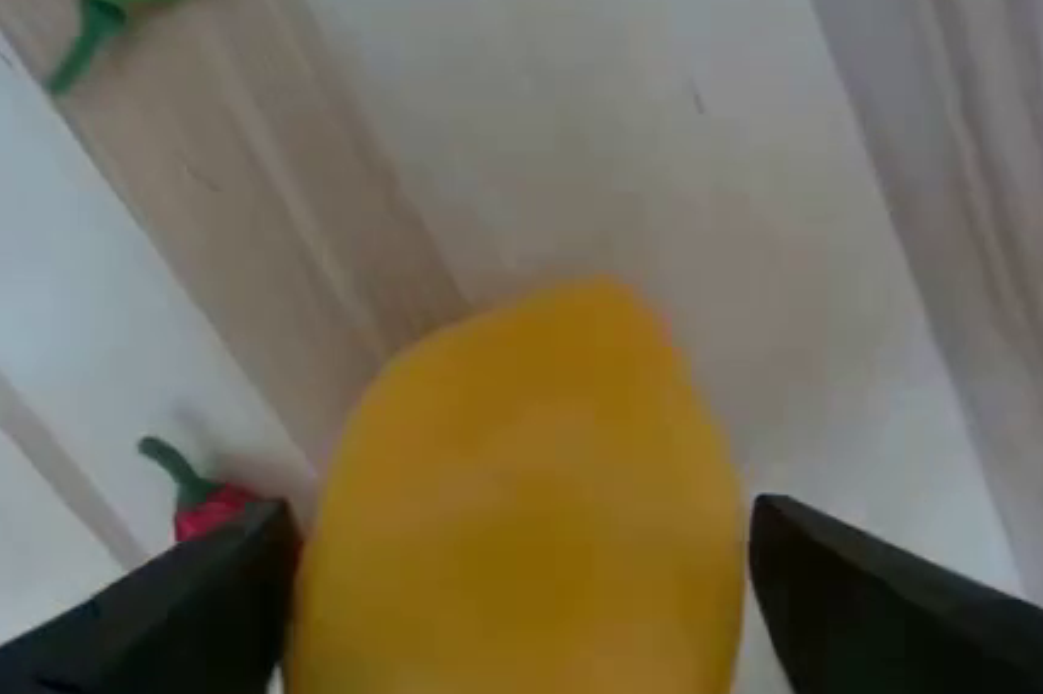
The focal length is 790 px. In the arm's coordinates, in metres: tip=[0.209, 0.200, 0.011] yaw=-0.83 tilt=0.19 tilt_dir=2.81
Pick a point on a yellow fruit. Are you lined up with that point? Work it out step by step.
Yellow fruit: at (510, 554)
Where the gripper would land: (525, 532)
Gap right in the picture ≈ 0.000 m
Gap up in the picture ≈ 0.016 m (measured parallel to the ground, though from here the point appears below the landing spot)
Picture right, in the arm's axes = (cos(yaw), sin(yaw)) = (cos(-0.83), sin(-0.83)) = (0.675, -0.738)
Picture up, in the arm's axes = (-sin(yaw), cos(yaw)) = (0.738, 0.675)
Move = gap right × picture right + gap up × picture up = 0.000 × (0.675, -0.738) + 0.016 × (0.738, 0.675) = (0.012, 0.011) m
New position = tip + move = (0.209, 0.200) + (0.012, 0.011) = (0.221, 0.211) m
Distance to move = √(0.012² + 0.011²) = 0.016 m
Lined up (within 0.02 m)? 0.016 < 0.02, so yes
